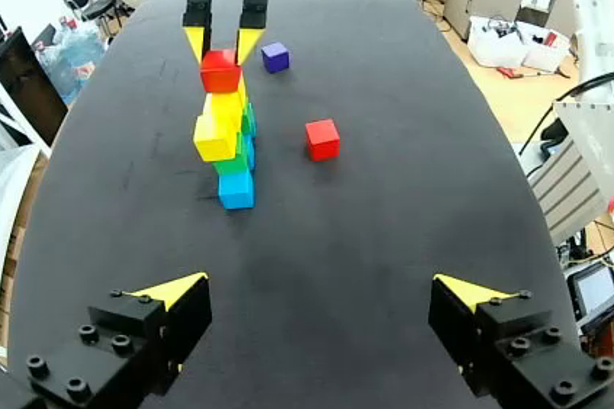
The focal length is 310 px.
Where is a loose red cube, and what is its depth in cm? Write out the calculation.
Position in the image: (322, 139)
Endpoints: (319, 121), (326, 160)
Size in the image = sqrt((326 - 319)^2 + (160 - 121)^2) = 40 px
Actual size ≈ 4.3 cm
Depth = focal length * actual size / size in the image = 310 * 4.3 / 40 = 33.3 cm
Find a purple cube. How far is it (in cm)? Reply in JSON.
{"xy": [273, 57], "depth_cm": 41.0}
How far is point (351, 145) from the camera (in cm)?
35.6
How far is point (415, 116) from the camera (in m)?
0.384
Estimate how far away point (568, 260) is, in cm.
78.8
